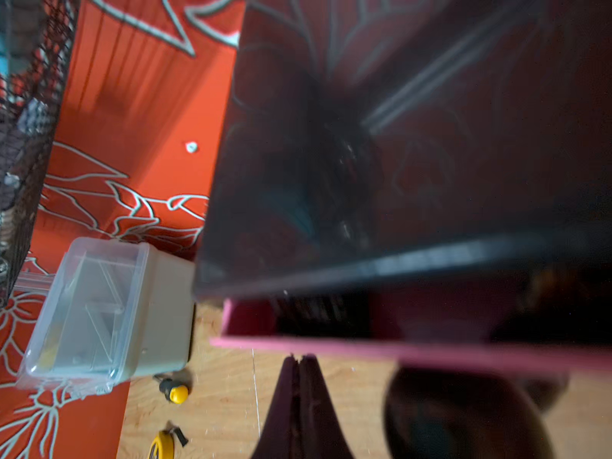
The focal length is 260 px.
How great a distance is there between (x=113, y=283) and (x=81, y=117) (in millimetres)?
238

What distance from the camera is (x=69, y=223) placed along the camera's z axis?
0.48 metres

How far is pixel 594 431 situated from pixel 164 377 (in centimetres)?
61.3

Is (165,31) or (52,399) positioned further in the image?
(52,399)

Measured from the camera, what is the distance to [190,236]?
0.56 metres

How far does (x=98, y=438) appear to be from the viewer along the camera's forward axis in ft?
2.04

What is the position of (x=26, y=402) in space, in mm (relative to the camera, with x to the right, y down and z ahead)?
(-623, 359, 564)

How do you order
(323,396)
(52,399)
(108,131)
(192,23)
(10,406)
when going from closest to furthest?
1. (323,396)
2. (192,23)
3. (108,131)
4. (10,406)
5. (52,399)

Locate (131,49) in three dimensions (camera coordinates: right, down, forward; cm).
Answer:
(-17.8, -17.1, 25.4)

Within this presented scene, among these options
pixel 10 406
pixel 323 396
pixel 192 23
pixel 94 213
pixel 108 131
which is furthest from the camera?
pixel 10 406

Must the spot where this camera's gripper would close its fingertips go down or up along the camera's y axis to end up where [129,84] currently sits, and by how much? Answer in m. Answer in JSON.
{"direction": "up", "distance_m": 0.202}

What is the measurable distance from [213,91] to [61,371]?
40.5 cm

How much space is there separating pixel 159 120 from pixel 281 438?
367 mm

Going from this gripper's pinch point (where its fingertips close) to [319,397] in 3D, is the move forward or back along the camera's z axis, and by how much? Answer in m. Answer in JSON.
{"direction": "back", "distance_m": 0.023}

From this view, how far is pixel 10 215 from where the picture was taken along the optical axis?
0.22m

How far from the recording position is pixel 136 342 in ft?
1.31

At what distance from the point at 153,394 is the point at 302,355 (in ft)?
2.03

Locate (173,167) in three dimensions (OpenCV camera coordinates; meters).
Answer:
(-0.208, -0.091, 0.397)

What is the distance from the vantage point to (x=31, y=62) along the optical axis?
133 mm

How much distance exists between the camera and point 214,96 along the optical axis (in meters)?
0.31

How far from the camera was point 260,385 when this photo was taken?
1.058 ft

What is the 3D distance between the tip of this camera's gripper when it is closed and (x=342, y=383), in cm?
17.7

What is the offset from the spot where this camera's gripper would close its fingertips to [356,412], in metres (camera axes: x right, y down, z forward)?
(0.045, 0.100, 0.133)

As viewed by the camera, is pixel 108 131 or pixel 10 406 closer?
pixel 108 131

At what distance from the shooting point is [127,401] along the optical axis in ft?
2.09

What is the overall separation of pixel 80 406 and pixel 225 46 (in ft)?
2.71

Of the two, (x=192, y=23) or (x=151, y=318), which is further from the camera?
(x=151, y=318)
